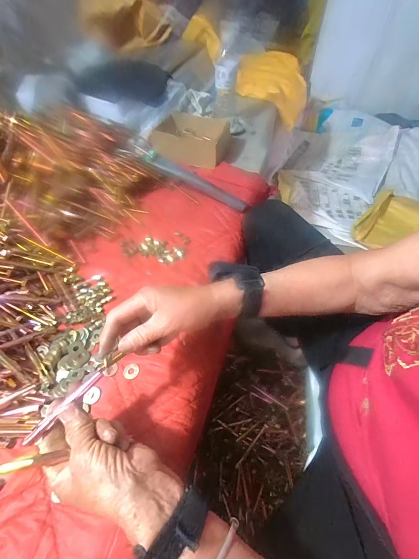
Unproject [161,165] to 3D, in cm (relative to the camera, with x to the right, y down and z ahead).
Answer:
(-10.1, -24.2, 57.3)

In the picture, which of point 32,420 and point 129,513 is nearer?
point 129,513

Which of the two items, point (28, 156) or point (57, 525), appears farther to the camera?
point (28, 156)

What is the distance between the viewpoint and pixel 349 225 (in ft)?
3.84

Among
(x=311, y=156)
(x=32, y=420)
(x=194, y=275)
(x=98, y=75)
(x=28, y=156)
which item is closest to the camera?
(x=32, y=420)

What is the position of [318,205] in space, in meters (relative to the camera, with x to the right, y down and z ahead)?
(0.508, -0.345, 1.240)

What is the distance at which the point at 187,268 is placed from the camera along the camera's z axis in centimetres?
49.1

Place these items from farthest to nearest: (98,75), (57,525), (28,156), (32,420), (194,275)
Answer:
1. (98,75)
2. (28,156)
3. (194,275)
4. (32,420)
5. (57,525)

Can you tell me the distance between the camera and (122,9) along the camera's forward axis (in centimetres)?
94.6

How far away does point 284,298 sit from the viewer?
33.2cm

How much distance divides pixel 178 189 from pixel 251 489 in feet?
2.32

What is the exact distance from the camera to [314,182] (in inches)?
54.14

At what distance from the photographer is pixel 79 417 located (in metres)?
0.26

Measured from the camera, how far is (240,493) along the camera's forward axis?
0.59 meters

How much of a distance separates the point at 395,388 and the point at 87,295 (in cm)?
44.3

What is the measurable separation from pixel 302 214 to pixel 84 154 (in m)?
0.92

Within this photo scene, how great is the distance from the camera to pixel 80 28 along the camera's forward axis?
3.806 feet

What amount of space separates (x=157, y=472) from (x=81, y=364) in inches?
8.00

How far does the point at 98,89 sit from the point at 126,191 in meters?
0.42

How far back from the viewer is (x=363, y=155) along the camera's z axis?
1.39 metres

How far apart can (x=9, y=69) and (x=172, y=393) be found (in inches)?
54.55

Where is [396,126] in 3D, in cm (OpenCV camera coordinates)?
(92.3, -75.3, 131.6)

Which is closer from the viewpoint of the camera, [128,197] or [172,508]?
[172,508]
